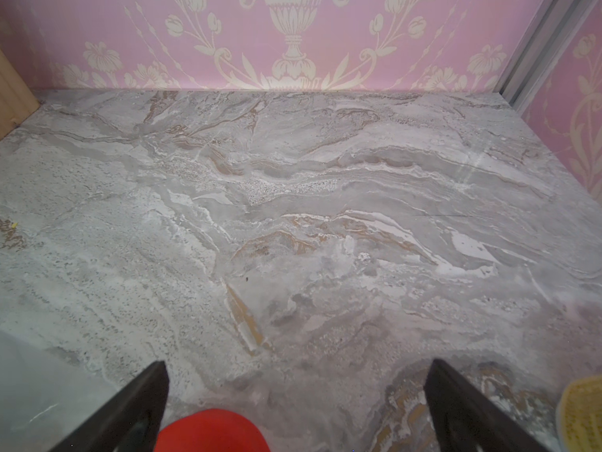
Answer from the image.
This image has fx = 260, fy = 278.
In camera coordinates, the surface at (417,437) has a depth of 0.15m.
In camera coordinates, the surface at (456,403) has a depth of 0.08m.
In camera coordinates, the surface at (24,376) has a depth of 0.16m.
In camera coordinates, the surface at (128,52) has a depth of 0.37m.
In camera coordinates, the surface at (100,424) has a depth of 0.07m.
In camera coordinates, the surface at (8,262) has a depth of 0.20m.
